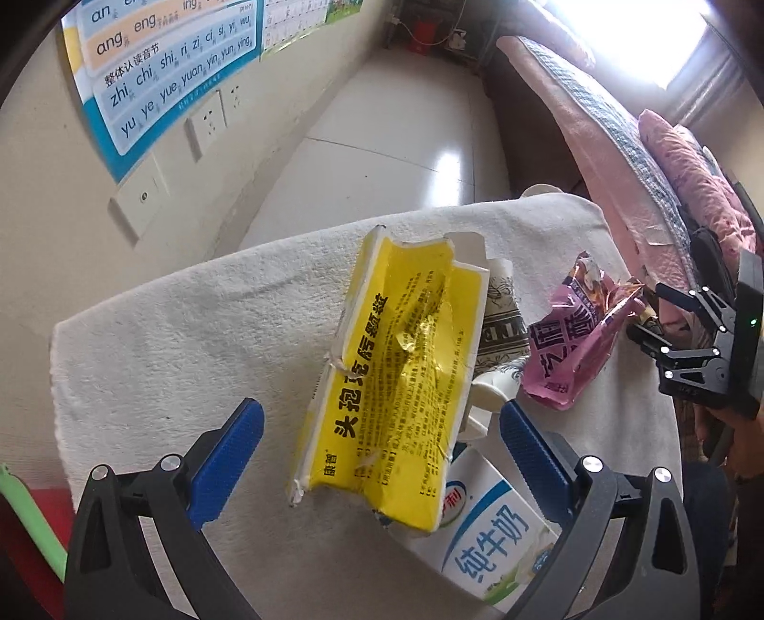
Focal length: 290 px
### What would you say the width of the crumpled yellow box is?
The breadth of the crumpled yellow box is about 5.4 cm.

### If you stretched a string from the pink snack bag at [573, 343] straight to the crumpled yellow box at [397, 382], how long would it be?
The distance of the pink snack bag from the crumpled yellow box is about 11.1 cm.

### the white towel vs the white milk carton, which is further away
From the camera's viewpoint, the farther of the white towel and the white milk carton is the white towel.

### Nearer to camera: the crumpled yellow box, or the pink snack bag?
Between the crumpled yellow box and the pink snack bag, the lens is nearest to the crumpled yellow box.

